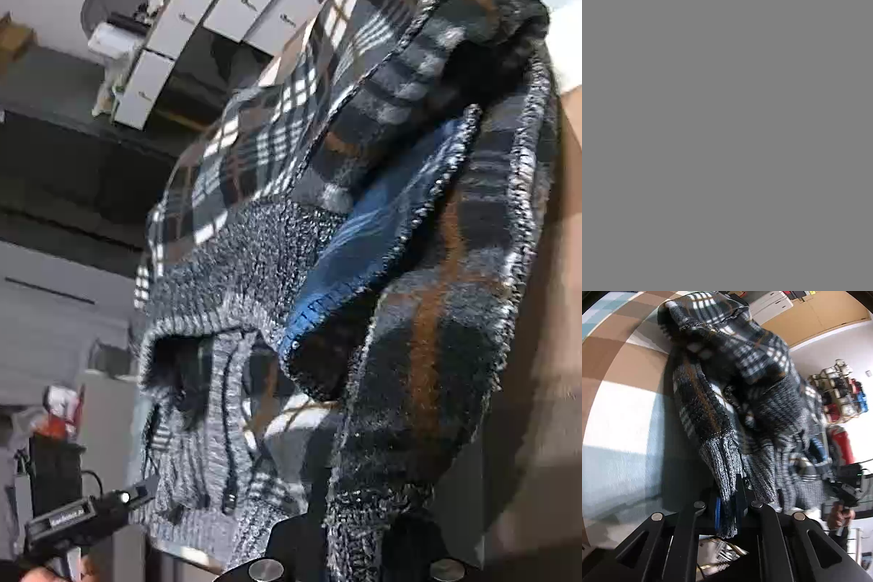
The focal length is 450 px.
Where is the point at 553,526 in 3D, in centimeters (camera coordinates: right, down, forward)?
(7.4, 6.6, 9.8)

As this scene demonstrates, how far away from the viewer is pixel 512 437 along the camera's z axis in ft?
0.400

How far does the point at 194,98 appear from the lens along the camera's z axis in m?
1.859

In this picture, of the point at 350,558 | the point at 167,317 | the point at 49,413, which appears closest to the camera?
the point at 350,558

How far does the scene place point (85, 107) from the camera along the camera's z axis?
66.38 inches

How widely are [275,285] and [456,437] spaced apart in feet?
0.368

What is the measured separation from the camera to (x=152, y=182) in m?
2.007

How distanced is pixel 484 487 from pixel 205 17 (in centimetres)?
157.6

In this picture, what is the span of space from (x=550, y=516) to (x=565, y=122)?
146 millimetres

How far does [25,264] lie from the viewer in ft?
8.595

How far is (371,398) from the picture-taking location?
0.097 metres

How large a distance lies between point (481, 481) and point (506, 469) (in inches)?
0.41

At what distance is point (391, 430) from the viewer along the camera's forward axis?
0.301 ft

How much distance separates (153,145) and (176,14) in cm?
64.8

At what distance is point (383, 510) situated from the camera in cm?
8.4

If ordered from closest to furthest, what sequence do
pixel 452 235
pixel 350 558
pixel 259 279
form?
pixel 350 558, pixel 452 235, pixel 259 279

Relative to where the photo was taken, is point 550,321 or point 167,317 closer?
point 550,321

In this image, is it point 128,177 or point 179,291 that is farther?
point 128,177

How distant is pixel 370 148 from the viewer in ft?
0.496

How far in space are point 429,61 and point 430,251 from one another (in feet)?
0.218

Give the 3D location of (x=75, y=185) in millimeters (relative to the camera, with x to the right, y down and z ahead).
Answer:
(-1078, -557, 2007)

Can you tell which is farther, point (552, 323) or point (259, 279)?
point (259, 279)

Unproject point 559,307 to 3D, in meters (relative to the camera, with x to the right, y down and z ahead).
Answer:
(0.085, 0.003, 0.125)
